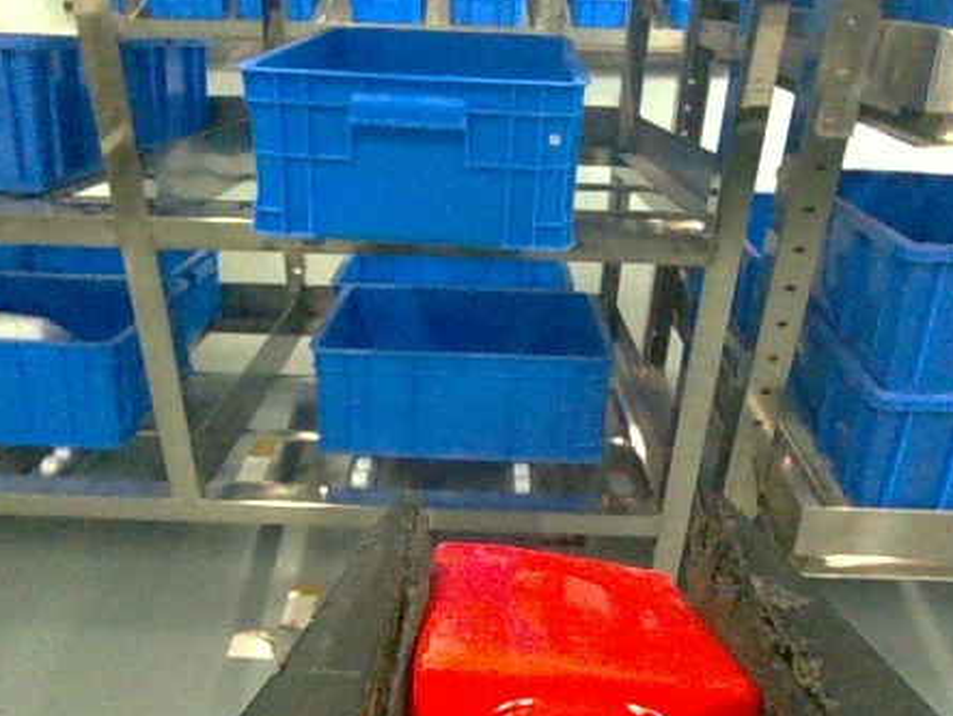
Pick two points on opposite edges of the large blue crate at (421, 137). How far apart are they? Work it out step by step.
Physical size ≈ 30.2 cm
Edges: (254, 131), (578, 144)
Apparent size = sqrt((578 - 254)^2 + (144 - 131)^2) = 324 px
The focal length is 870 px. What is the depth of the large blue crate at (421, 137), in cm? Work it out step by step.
Depth = focal length * physical size / apparent size = 870 * 30.2 / 324 = 81.1 cm
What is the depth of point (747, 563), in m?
0.078
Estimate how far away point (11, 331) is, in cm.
122.2
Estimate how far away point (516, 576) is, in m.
0.091
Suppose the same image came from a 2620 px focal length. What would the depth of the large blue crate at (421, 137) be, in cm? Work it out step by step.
Depth = focal length * physical size / apparent size = 2620 * 30.2 / 324 = 244.2 cm
